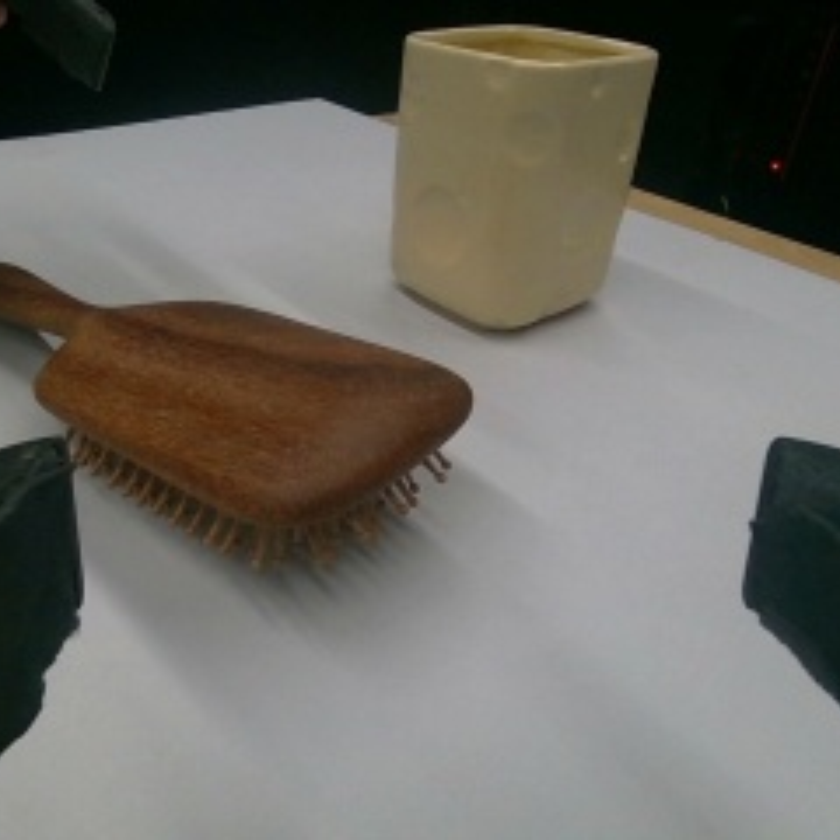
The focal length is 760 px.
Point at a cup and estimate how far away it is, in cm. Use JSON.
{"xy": [523, 110], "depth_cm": 27.4}
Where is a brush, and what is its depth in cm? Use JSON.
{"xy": [253, 421], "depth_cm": 18.7}
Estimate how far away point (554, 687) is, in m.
0.185
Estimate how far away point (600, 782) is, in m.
0.165
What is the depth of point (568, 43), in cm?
32.8
